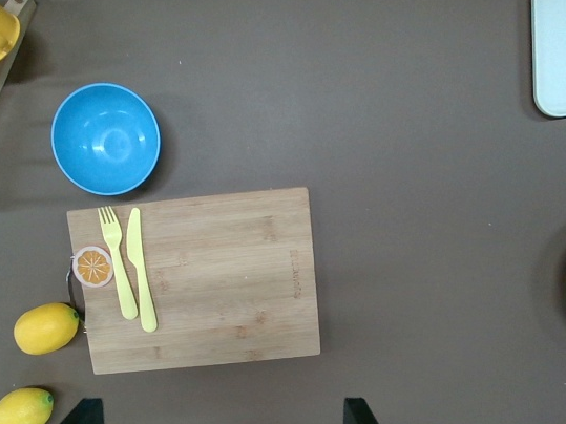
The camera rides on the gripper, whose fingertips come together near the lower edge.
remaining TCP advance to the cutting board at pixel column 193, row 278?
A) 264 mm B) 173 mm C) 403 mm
C) 403 mm
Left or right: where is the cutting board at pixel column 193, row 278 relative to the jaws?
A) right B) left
B) left
